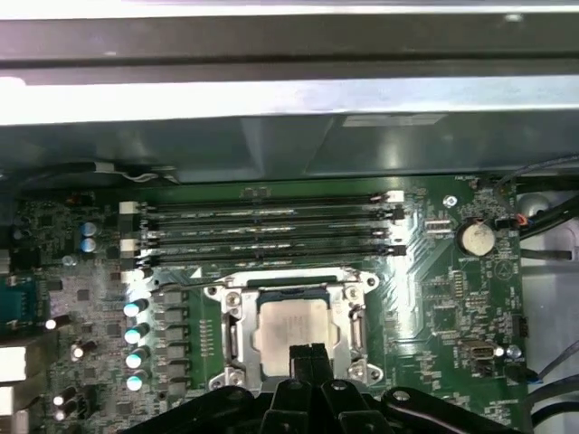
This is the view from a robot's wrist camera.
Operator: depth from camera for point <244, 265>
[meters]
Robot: 0.21 meters
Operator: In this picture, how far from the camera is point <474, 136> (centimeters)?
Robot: 14 centimeters
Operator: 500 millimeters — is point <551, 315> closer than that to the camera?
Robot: Yes
